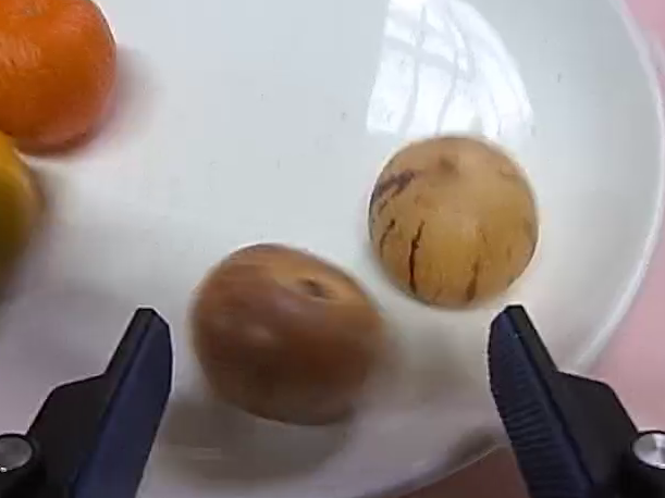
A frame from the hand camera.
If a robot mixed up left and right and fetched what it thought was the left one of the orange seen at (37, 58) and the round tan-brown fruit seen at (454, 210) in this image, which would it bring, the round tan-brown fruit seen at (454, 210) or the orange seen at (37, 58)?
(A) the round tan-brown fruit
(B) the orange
(A)
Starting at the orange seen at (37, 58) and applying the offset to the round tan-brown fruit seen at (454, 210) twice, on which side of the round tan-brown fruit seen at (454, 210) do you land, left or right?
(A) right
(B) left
(A)
